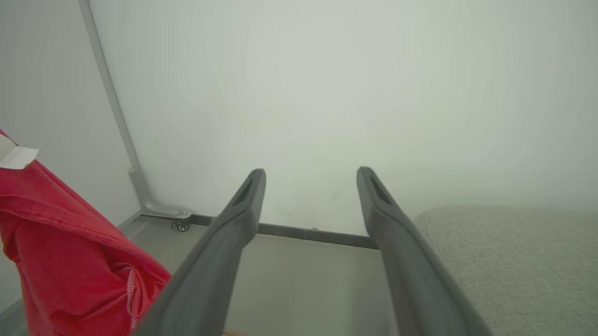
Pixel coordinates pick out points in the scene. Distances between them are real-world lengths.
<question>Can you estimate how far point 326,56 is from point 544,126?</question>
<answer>I get 53.4 cm.</answer>
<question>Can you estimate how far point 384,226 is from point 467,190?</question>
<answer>I get 69.2 cm.</answer>
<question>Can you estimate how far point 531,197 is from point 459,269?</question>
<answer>I get 52.3 cm.</answer>
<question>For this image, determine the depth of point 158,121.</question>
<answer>77.6 cm.</answer>
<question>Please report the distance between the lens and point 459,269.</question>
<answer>Depth: 28.1 cm.</answer>
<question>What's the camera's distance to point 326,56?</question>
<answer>It's roughly 56.3 cm from the lens.</answer>
